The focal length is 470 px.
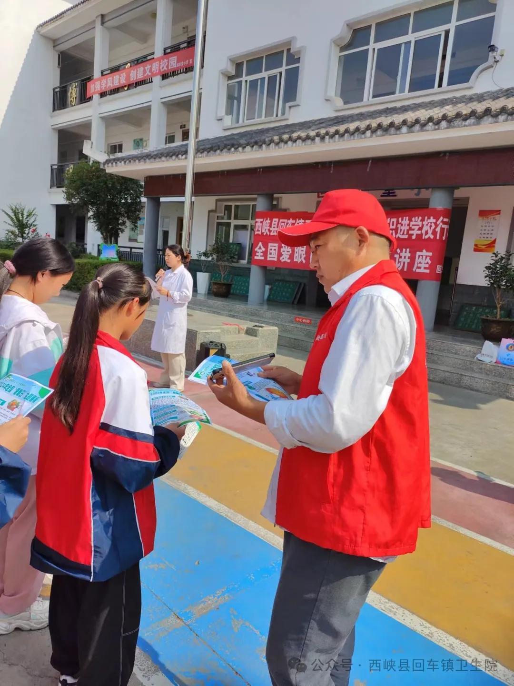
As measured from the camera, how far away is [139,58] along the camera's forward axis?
16.4 meters

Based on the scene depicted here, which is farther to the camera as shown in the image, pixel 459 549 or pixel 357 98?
pixel 357 98

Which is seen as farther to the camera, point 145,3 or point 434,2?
point 145,3

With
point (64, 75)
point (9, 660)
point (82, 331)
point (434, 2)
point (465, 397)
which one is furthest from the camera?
point (64, 75)

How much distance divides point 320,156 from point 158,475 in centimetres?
842

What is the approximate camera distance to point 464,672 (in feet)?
6.25

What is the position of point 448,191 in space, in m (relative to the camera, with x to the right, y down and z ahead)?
(3.15, -2.50, 7.71)

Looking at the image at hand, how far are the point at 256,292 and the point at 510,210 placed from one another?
5.28 m

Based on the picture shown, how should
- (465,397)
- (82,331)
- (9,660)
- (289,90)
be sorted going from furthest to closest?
(289,90), (465,397), (9,660), (82,331)

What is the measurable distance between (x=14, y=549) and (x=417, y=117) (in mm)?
7526

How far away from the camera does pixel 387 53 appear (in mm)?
9414

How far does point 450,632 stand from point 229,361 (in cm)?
166

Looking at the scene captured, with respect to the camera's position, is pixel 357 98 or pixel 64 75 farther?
pixel 64 75

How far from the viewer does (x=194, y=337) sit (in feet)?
20.7

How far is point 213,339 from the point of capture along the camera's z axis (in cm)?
639

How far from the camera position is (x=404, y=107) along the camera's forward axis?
28.4 ft

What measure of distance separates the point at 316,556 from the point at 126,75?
1793cm

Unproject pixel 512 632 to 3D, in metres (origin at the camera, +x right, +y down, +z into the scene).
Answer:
(1.16, 1.32, 2.13)

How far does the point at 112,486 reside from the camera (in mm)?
1395

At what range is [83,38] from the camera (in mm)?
18938

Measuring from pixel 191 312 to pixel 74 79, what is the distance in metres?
19.1

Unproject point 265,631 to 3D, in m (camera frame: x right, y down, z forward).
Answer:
(0.04, 1.25, 2.03)

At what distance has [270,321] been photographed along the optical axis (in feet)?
31.3
